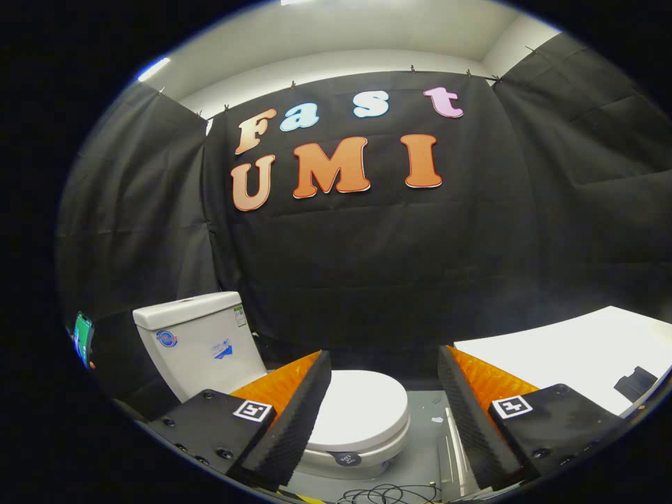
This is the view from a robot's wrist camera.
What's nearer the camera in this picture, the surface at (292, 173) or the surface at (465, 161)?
surface at (465, 161)

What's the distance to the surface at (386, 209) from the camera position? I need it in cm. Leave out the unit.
107.8

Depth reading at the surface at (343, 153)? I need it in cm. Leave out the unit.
112.0

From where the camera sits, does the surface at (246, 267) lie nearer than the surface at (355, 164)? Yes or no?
no

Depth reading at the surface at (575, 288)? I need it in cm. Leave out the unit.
70.0

